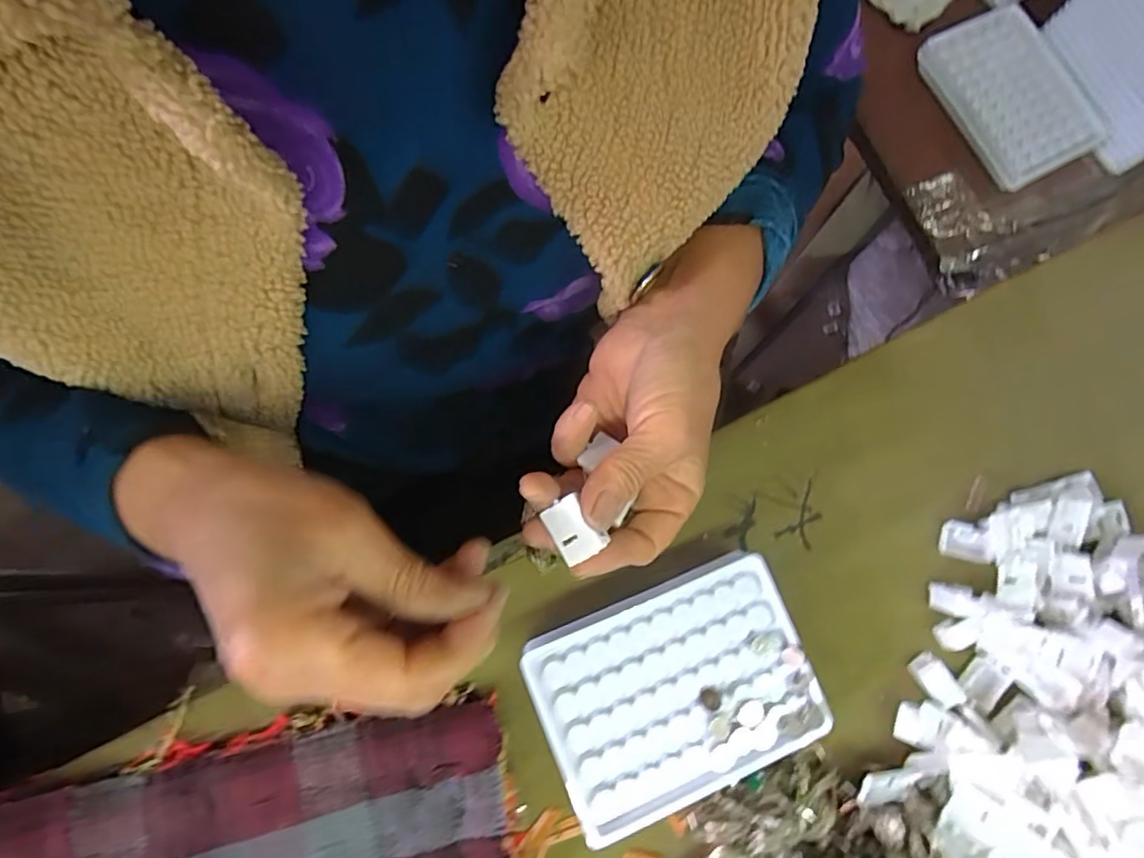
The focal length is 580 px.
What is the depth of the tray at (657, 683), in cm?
29.1
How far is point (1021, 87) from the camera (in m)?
0.432
